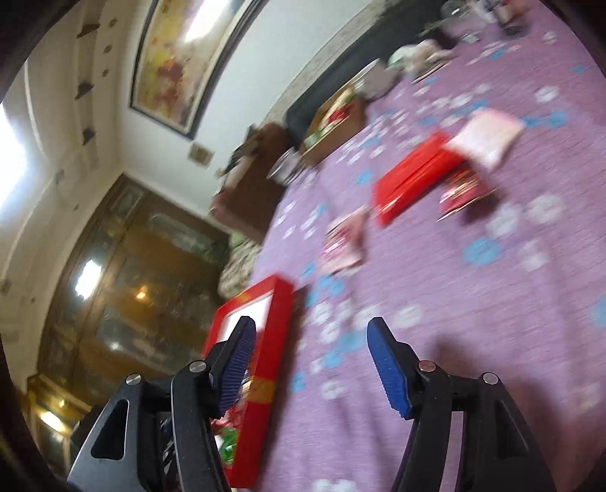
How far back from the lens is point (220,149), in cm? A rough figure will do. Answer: The depth is 213 cm.
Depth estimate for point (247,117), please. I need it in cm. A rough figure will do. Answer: It's about 173 cm away.
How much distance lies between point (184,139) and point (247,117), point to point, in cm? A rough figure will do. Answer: Approximately 88 cm.
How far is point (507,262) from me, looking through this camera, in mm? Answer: Roughly 102 mm from the viewpoint.
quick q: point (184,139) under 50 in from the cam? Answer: no
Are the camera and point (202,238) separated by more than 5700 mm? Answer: no
